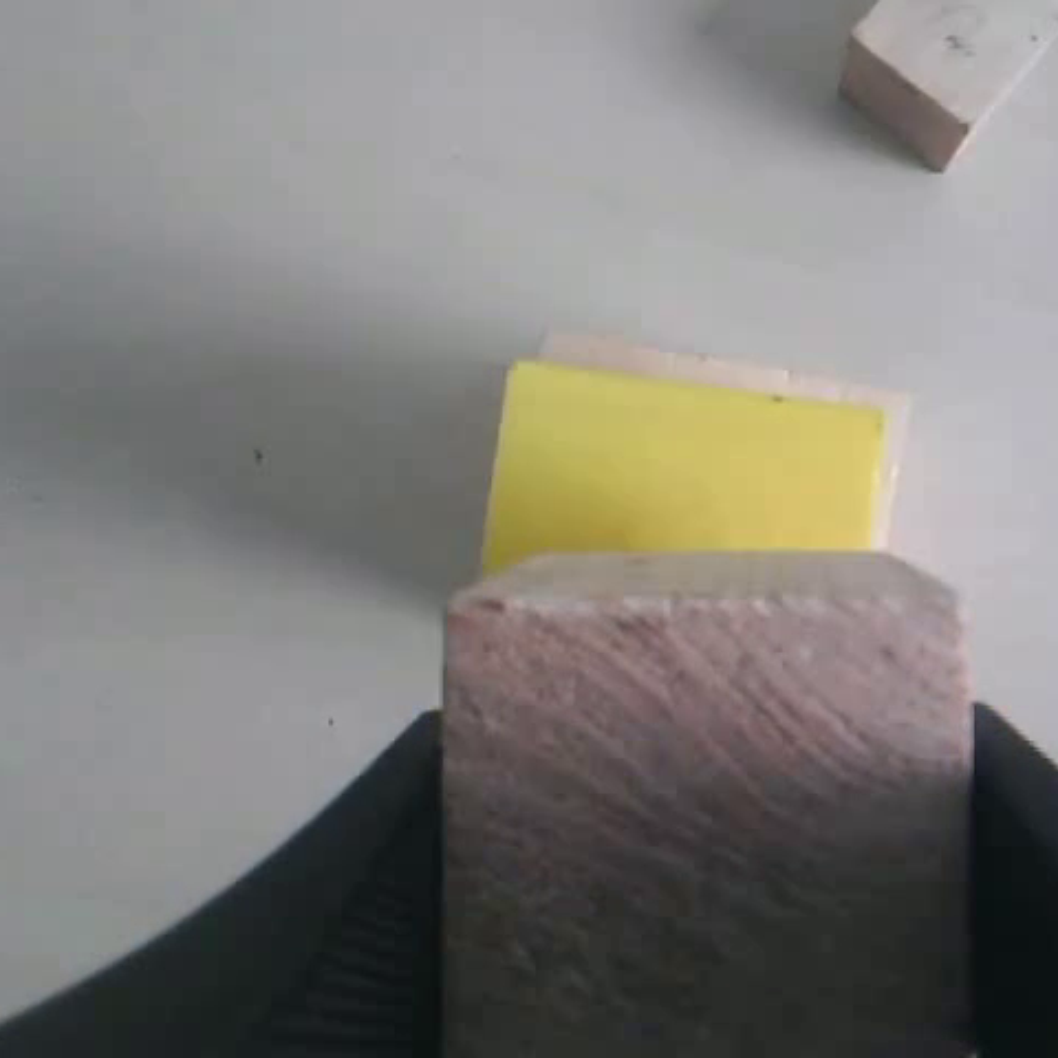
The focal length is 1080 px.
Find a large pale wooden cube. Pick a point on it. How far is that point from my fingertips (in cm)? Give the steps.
Where the fingertips would meet: at (703, 793), depth ≈ 12.0 cm
Large pale wooden cube: at (710, 750), depth ≈ 9.3 cm
Ahead = object depth - fingertip depth = 9.3 - 12.0 = -2.7 cm
Right of the fingertips ≈ 0.0 cm
Down from the fingertips ≈ -1.1 cm
Total distance = √(ahead² + right² + down²) = √((-2.7)² + 0.0² + (-1.1)²) = 2.9 cm
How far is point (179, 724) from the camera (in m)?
0.32
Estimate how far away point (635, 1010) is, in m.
0.07
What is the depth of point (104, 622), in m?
0.32
